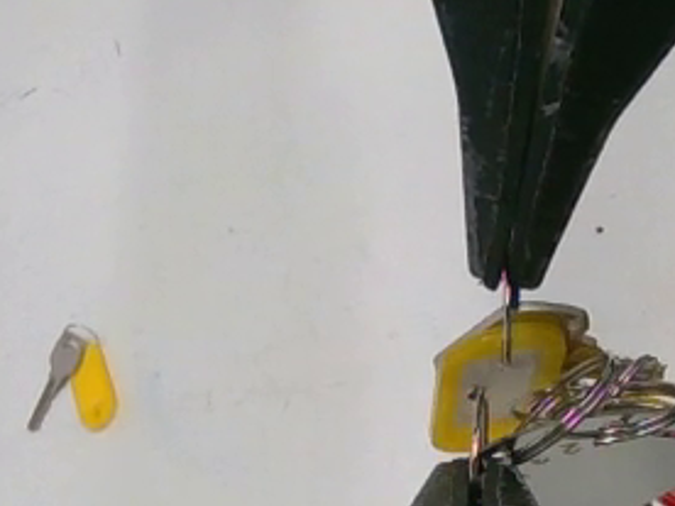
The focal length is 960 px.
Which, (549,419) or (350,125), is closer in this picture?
(549,419)

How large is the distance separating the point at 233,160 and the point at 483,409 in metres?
0.346

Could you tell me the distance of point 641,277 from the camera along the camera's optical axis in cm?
35.2

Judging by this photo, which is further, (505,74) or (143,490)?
(143,490)

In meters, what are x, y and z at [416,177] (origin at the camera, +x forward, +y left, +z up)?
(0.428, -0.036, 0.033)

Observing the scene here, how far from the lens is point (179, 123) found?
1.721ft

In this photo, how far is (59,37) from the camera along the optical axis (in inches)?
24.03

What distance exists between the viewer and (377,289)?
416 mm

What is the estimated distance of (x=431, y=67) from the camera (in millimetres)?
448

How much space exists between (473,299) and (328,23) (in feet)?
0.580

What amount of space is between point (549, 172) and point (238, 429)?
1.062 feet

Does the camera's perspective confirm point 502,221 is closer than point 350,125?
Yes

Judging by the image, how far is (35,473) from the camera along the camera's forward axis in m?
0.485

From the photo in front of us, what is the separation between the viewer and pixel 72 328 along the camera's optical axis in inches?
19.94

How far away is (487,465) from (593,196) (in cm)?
25.5

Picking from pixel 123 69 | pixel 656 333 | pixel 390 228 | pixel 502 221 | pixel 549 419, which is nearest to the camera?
pixel 502 221

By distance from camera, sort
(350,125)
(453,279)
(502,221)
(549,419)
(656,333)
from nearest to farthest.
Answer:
1. (502,221)
2. (549,419)
3. (656,333)
4. (453,279)
5. (350,125)

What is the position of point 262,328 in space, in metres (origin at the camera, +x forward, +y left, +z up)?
(0.442, 0.033, -0.035)

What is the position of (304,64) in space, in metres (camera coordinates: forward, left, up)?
(0.492, 0.014, 0.091)

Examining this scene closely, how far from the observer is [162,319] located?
0.478 metres

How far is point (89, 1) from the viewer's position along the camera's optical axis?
60.9 cm

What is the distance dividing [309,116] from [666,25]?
380 millimetres

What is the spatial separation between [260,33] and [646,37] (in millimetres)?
430
